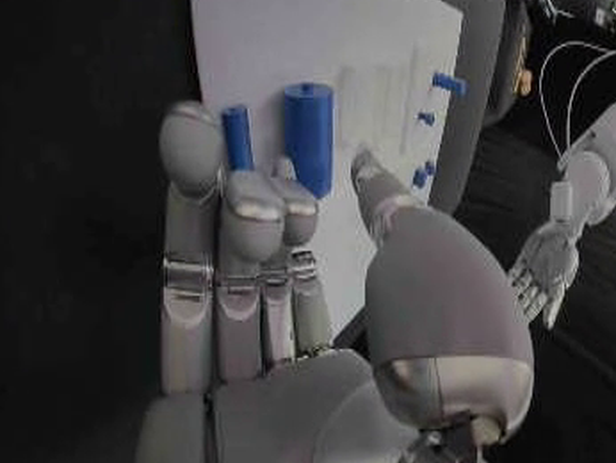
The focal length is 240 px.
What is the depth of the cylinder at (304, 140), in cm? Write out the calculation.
Actual size ≈ 3.1 cm
Edge pixels: (283, 140), (333, 140)
Apparent size = 333 − 283 = 50 px
Depth = focal length × actual size / apparent size = 240 × 3.1 / 50 = 14.9 cm
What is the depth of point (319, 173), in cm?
15.2
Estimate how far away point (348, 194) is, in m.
0.243
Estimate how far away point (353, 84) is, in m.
0.190
